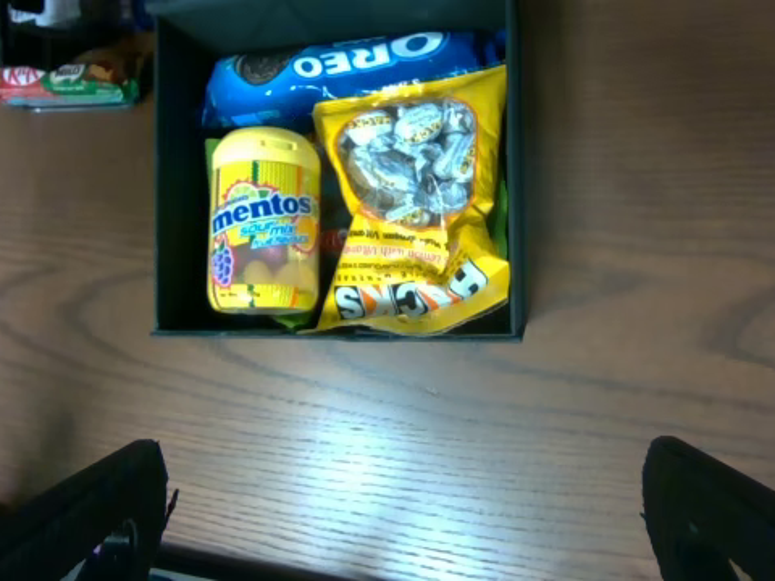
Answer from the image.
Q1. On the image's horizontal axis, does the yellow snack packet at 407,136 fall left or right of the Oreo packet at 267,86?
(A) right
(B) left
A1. A

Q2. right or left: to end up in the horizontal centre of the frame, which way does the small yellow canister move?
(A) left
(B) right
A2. B

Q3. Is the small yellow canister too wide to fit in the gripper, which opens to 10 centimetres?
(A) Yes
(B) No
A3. B

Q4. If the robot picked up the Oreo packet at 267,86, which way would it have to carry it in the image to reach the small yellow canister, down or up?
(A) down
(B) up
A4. A

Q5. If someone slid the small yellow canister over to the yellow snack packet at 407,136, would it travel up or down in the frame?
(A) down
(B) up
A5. B

